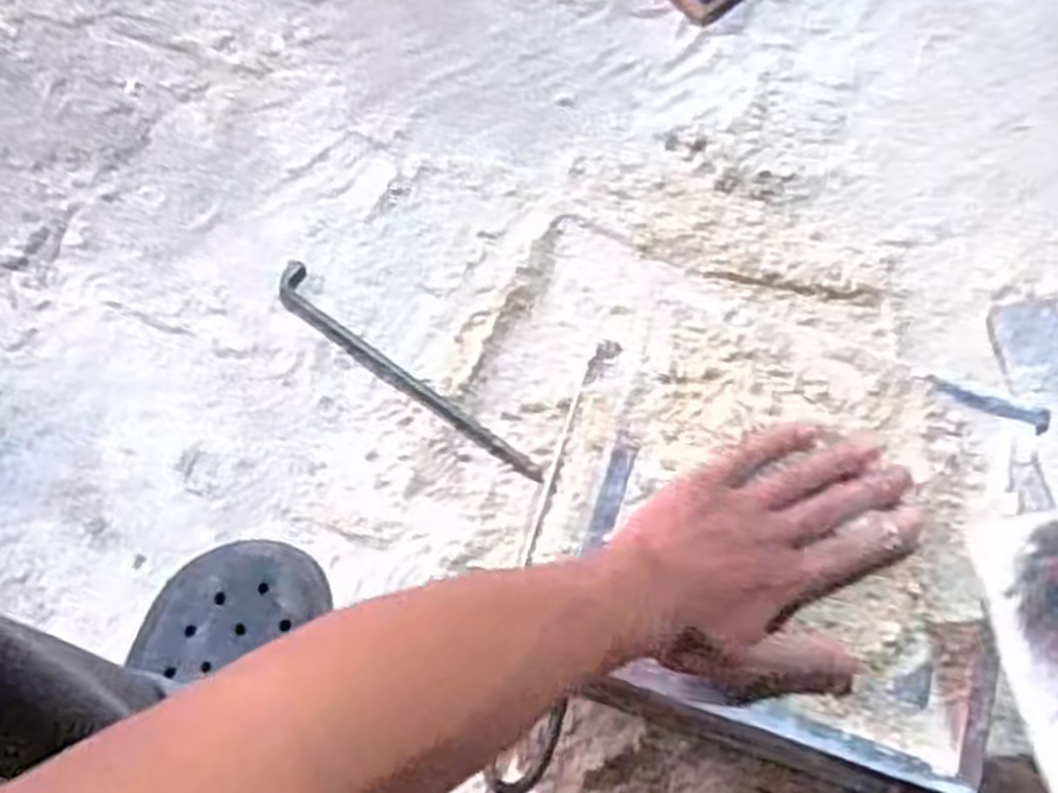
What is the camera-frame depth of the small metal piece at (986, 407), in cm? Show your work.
Opposite edges: (924, 380), (1049, 422)
Actual size across the view: about 7.6 cm
Apparent size = sqrt((1049 - 924)^2 + (422 - 380)^2) = 132 px
Focal length: about 1010 px
Distance from the camera = focal length * actual size / apparent size = 1010 * 7.6 / 132 = 58.2 cm
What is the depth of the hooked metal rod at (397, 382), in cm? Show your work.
Opposite edges: (285, 266), (539, 483)
Actual size across the view: about 23.3 cm
Apparent size = sqrt((539 - 285)^2 + (483 - 266)^2) = 334 px
Distance from the camera = focal length * actual size / apparent size = 1010 * 23.3 / 334 = 70.5 cm
